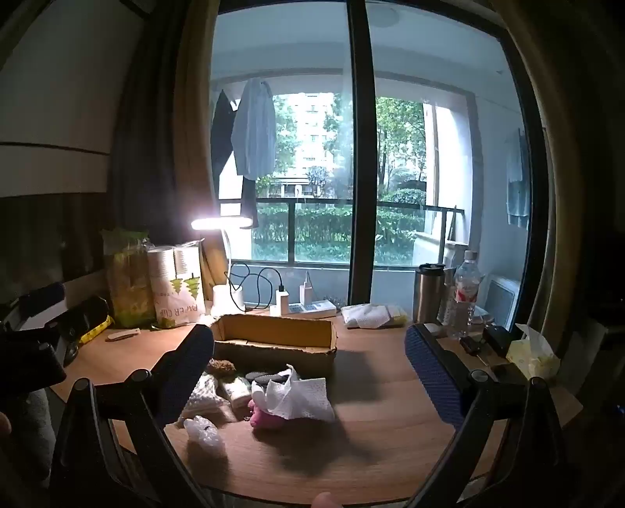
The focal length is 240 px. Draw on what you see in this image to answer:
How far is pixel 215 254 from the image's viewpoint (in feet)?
2.325

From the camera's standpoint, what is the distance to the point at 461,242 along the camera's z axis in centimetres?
209.2

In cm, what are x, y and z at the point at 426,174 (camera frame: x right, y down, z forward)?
(113.2, -77.5, 202.3)

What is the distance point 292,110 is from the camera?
1611 mm

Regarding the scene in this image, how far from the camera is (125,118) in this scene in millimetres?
519

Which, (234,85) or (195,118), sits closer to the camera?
(195,118)

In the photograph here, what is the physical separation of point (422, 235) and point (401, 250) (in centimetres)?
28.6

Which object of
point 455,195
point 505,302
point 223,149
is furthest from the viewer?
point 455,195

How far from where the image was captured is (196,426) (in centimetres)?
23.3

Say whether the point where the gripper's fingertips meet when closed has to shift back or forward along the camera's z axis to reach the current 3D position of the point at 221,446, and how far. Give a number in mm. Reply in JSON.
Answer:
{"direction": "forward", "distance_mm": 87}

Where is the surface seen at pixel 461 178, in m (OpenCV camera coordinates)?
(1.484, -0.751, 1.913)

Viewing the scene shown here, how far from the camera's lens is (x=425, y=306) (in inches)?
23.55

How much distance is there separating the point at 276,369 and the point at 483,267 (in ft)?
7.740

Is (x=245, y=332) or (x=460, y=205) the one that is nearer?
(x=245, y=332)

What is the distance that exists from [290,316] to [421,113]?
88.28 inches

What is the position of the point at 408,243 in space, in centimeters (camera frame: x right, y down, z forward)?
(99.1, -11.9, 225.4)

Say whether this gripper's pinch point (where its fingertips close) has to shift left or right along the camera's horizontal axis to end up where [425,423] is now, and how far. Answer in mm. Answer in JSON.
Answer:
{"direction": "right", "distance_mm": 183}

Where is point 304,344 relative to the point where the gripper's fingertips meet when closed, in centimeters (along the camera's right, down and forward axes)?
(-1.1, 16.8, 39.8)

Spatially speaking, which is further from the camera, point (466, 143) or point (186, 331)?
point (466, 143)

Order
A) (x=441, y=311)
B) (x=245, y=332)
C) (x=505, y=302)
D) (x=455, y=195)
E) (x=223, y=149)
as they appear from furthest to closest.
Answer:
(x=455, y=195) > (x=505, y=302) > (x=223, y=149) > (x=441, y=311) > (x=245, y=332)

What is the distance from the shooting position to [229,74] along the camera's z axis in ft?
4.733

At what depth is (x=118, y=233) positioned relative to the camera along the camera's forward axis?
48.0 cm

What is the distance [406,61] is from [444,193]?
4.551 feet

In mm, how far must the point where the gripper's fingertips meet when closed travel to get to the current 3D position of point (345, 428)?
282

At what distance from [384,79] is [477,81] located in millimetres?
1038

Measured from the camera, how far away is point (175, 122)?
56.4 centimetres

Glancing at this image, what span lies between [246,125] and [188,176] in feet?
2.896
